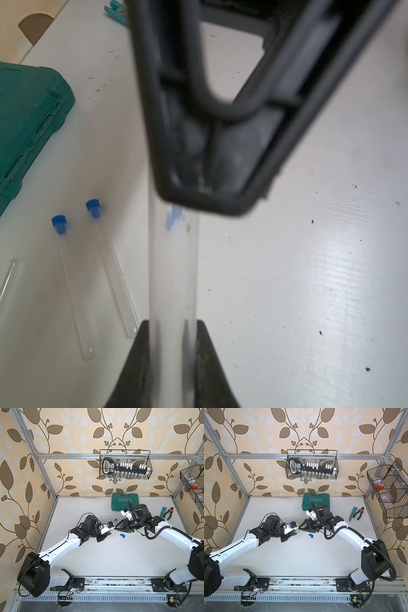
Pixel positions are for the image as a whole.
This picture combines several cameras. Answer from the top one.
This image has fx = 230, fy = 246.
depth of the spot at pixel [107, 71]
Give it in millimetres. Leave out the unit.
396
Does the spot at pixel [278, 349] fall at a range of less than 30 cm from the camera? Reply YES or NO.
YES
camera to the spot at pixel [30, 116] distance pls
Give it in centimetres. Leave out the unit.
29.2
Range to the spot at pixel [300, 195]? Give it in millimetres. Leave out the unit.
283
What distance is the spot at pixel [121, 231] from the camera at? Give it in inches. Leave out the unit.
10.6
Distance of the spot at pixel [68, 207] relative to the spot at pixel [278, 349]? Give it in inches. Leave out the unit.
11.2
